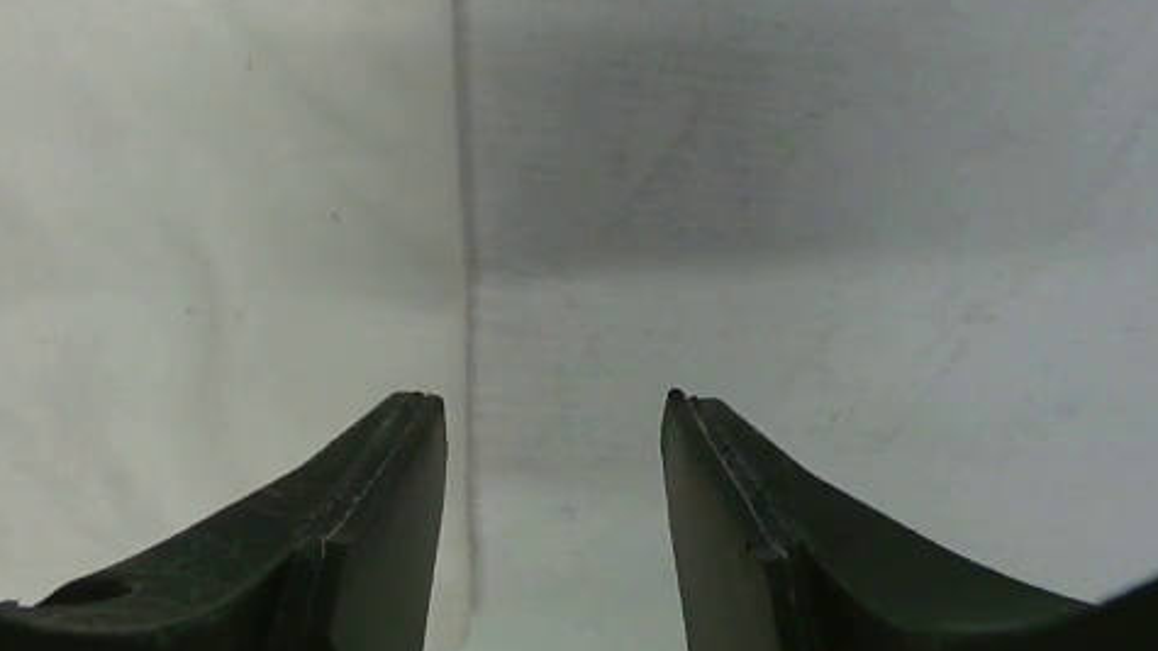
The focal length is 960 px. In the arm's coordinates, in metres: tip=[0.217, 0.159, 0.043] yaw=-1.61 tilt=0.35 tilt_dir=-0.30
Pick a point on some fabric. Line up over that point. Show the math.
Fabric: pixel (125, 218)
Going straight down, the gripper lands at: (519, 267)
Error right in the image ≈ -0.072 m
Error up in the image ≈ 0.013 m
Image right, in the arm's axes = (cos(yaw), sin(yaw)) = (cos(-1.61), sin(-1.61)) = (-0.039, -0.999)
Image up, in the arm's axes = (-sin(yaw), cos(yaw)) = (0.999, -0.039)
Move = error right × image right + error up × image up = -0.072 × (-0.039, -0.999) + 0.013 × (0.999, -0.039) = (0.016, 0.071) m
Target = tip + move = (0.217, 0.159) + (0.016, 0.071) = (0.233, 0.230) m
Length of the move = √(0.016² + 0.071²) = 0.073 m
Already lined up (within 0.02 m)? 0.073 ≥ 0.02, so no
